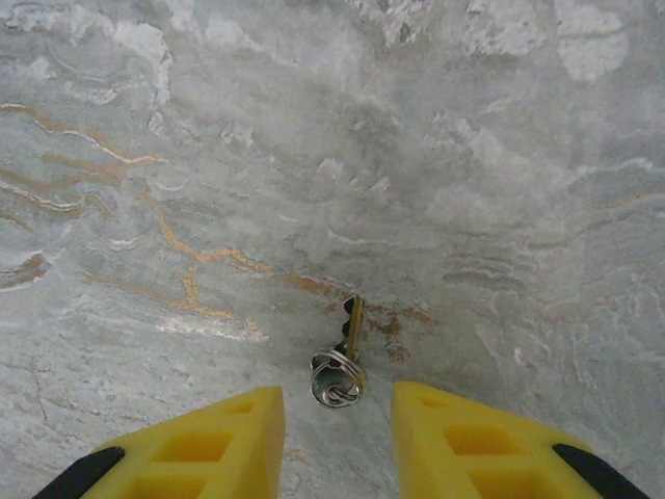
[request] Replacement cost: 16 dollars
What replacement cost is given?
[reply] 16 dollars
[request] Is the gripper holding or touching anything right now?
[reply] No, the gripper is open and isn't holding anything.
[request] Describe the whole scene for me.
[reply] A key on a silver-coloured metal ring lies on a grey, stone-look surface with pale patches and orange-brown veins. Two yellow gripper fingers with black parts come in from the bottom of the picture, one on each side.
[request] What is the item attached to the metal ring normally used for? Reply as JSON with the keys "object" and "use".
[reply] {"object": "key", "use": "opening and closing a lock"}
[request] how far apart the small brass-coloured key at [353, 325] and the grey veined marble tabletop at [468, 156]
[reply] ~4.7 cm
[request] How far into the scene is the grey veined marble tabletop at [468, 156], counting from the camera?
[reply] ~8.4 cm
